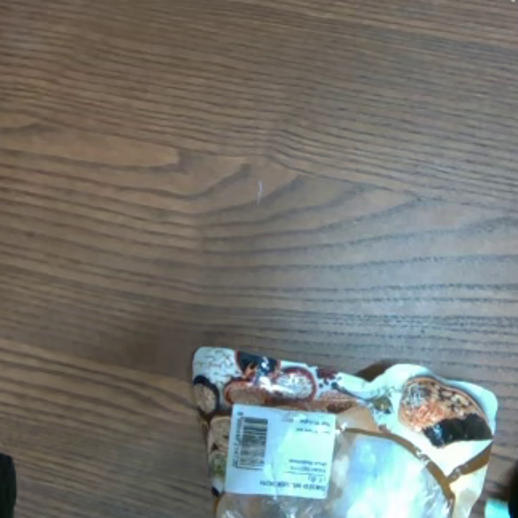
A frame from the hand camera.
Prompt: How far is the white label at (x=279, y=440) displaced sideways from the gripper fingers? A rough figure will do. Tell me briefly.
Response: Approximately 1 centimeter to the right.

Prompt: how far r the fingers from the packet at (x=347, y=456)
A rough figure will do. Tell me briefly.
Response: About 17 centimeters straight-line.

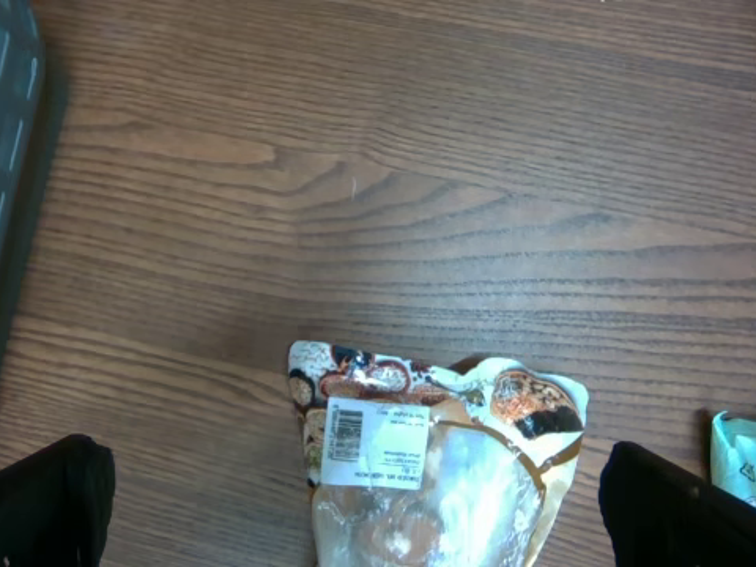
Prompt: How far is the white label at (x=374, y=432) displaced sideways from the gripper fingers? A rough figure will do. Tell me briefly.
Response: Approximately 1 centimeter to the right.

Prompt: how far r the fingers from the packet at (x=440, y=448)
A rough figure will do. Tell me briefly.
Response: About 17 centimeters straight-line.

